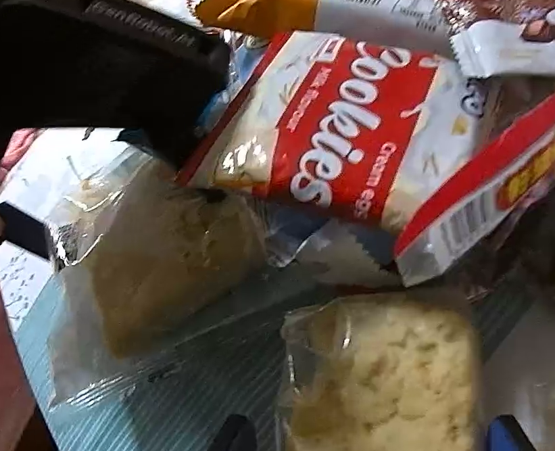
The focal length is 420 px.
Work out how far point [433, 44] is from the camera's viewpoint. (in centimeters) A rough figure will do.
13

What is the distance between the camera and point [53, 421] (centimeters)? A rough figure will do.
22

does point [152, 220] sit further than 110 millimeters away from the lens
Yep.

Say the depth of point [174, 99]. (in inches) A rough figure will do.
5

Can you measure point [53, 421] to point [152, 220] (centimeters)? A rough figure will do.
15

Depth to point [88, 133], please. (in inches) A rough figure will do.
14

